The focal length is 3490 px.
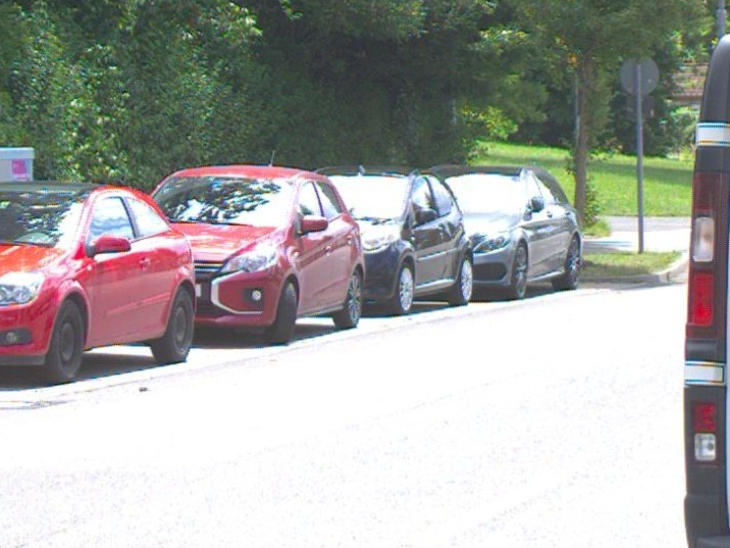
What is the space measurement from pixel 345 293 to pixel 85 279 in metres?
6.54

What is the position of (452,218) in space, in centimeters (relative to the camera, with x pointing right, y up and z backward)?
(88, 55, -3514)

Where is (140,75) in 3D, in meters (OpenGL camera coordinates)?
(-2.46, 2.15, -38.06)

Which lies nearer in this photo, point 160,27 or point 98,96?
point 98,96

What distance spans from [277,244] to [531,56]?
780 inches

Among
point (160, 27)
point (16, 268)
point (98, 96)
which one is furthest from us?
point (160, 27)

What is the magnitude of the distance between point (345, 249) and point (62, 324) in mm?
6909

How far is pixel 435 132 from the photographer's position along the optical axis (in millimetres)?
49045

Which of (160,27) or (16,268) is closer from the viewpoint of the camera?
(16,268)

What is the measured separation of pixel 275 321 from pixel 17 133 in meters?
5.53

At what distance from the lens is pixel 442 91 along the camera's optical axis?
162 feet

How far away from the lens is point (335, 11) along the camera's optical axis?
146ft

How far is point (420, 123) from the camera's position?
160 ft

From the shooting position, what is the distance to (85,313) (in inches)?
964

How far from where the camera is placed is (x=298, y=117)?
43064mm

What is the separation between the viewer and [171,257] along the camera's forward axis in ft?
86.2

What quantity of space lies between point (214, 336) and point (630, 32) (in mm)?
17866

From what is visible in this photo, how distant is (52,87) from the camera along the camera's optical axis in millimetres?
36010

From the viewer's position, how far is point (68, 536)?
1419cm

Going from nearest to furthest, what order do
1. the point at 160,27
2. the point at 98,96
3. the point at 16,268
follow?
the point at 16,268 → the point at 98,96 → the point at 160,27

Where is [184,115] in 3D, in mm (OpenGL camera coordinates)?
(-2044, 1769, -39342)

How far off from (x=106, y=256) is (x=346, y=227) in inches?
222
